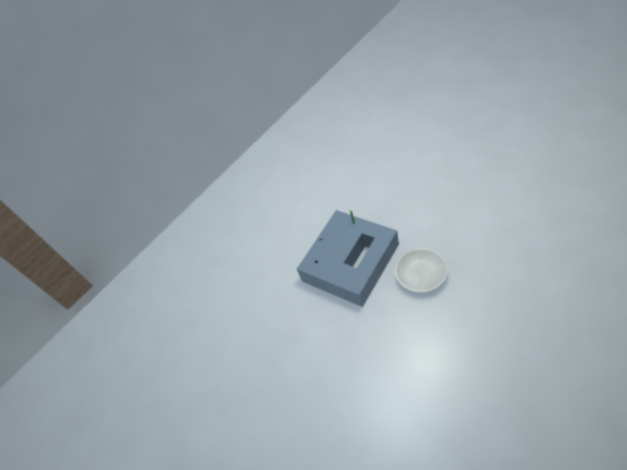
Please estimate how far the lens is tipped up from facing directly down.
38°
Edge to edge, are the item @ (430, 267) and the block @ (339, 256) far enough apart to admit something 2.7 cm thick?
no
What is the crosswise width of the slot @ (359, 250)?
2.6 cm
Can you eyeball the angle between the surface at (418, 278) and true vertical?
89°
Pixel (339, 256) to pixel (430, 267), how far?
15.3 cm
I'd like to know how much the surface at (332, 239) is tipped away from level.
0°
